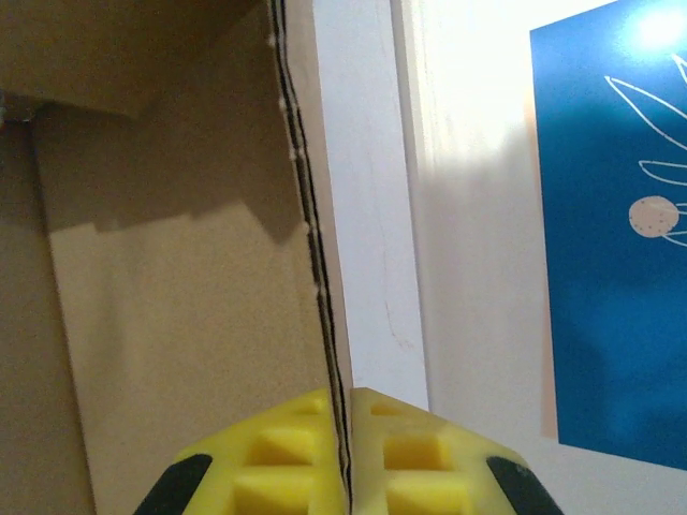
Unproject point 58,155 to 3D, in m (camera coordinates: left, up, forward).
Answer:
(0.111, 0.040, 0.164)

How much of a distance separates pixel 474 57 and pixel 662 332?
12.51 inches

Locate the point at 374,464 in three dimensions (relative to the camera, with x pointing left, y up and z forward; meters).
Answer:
(-0.005, -0.032, 0.064)

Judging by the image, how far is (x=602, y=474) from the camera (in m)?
0.412

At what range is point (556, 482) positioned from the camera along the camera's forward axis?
44.0 cm

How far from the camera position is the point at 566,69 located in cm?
38.9

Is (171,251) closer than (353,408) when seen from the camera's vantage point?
No

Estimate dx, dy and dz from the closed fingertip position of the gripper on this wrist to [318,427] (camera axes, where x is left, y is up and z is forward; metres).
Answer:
(0.005, 0.004, -0.021)

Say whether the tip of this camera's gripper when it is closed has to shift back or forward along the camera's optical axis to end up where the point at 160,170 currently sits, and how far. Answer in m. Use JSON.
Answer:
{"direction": "forward", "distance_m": 0.054}

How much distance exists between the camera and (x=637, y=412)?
388 millimetres

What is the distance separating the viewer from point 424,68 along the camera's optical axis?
1.542 feet

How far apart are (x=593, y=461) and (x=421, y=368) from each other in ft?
0.617

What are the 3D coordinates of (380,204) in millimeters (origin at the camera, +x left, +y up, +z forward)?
(-38, 52, 415)

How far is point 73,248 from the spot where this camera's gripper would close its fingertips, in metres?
0.143

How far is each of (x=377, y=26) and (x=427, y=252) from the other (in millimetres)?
248

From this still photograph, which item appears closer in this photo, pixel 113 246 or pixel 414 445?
pixel 414 445

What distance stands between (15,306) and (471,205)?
15.96 inches

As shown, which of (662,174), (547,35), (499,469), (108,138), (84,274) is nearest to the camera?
(499,469)

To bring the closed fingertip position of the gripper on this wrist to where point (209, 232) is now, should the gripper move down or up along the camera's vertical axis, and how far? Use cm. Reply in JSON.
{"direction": "up", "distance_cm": 4.2}

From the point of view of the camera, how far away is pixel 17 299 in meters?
0.174

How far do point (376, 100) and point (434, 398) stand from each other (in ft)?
1.147

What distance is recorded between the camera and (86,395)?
18.2 centimetres

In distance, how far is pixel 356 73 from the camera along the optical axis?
392 mm

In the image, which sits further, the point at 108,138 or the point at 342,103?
the point at 342,103

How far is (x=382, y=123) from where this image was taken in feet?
1.393

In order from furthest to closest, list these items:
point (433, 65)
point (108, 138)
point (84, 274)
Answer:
point (433, 65)
point (84, 274)
point (108, 138)

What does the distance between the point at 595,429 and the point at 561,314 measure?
0.384 ft
